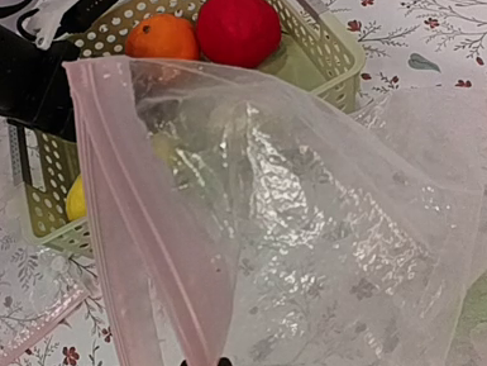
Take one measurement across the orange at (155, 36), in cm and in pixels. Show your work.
True span ~ 6.4 cm
Opposite edges: (128, 36), (195, 36)
Span in the image = 195 - 128 = 67 px
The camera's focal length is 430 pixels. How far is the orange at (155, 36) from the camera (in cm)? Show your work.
Distance from the camera = focal length * true span / span in the image = 430 * 6.4 / 67 = 41.1 cm
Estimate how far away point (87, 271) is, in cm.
38.0
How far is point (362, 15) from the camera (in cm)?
40.6
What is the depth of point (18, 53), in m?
0.284
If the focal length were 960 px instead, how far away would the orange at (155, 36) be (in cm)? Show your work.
Distance from the camera = focal length * true span / span in the image = 960 * 6.4 / 67 = 91.7 cm
